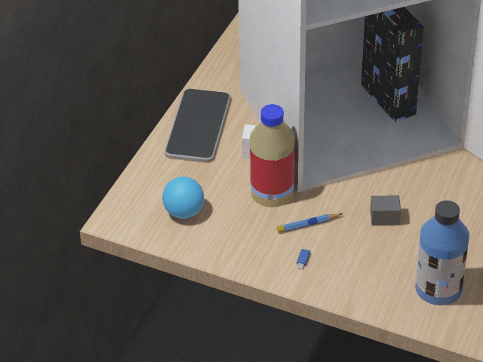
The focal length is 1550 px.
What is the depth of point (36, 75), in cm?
234.8
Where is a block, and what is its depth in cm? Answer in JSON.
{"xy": [385, 210], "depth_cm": 206.8}
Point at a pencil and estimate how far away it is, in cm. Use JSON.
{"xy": [306, 222], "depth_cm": 208.2}
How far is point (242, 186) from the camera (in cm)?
214.6
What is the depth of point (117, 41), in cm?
259.3
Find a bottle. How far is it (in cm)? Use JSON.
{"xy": [272, 159], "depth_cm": 205.4}
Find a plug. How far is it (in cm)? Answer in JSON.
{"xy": [303, 258], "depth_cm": 203.8}
